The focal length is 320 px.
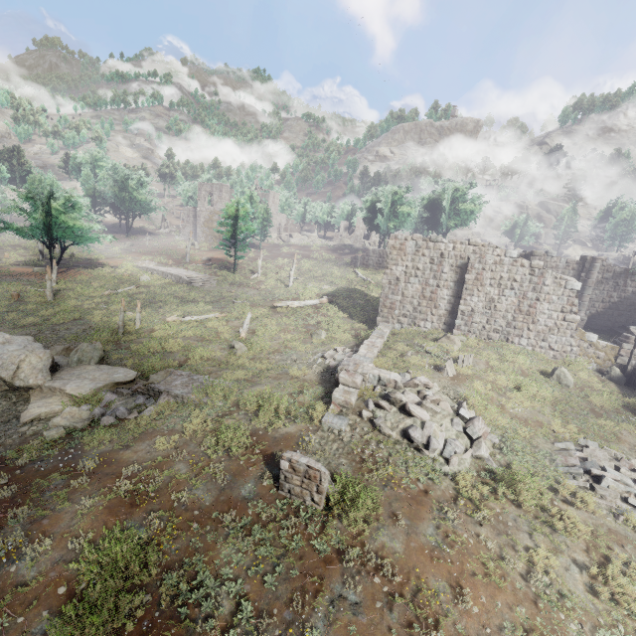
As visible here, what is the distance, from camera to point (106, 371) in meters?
14.9

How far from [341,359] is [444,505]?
26.0ft

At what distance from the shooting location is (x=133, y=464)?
9125mm

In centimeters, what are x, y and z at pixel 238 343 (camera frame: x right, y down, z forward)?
(-455, 146, 1831)

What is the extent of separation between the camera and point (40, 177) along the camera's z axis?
6756cm

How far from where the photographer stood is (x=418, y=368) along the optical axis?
1539cm

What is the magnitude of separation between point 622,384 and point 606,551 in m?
13.4

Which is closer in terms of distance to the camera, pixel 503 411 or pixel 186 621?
pixel 186 621

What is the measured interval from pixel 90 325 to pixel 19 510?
17.3m

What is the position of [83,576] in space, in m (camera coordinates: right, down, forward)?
(-4.72, 5.22, 6.42)

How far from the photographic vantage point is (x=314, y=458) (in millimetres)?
9906

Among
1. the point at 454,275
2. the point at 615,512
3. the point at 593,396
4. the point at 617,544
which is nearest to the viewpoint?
the point at 617,544

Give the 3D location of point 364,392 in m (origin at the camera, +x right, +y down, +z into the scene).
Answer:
(1.83, 2.94, 12.62)

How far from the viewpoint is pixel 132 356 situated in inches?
678

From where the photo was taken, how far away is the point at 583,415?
14.1 m

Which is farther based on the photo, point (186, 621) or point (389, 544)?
point (389, 544)

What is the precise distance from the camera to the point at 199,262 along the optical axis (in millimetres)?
47156

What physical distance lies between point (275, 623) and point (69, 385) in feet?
40.9

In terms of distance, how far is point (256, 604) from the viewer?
648cm

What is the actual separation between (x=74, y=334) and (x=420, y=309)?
22.7 meters

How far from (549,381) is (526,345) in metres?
4.08

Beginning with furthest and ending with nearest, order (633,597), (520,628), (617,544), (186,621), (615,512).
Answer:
(615,512)
(617,544)
(633,597)
(520,628)
(186,621)

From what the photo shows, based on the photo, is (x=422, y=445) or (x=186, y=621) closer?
(x=186, y=621)
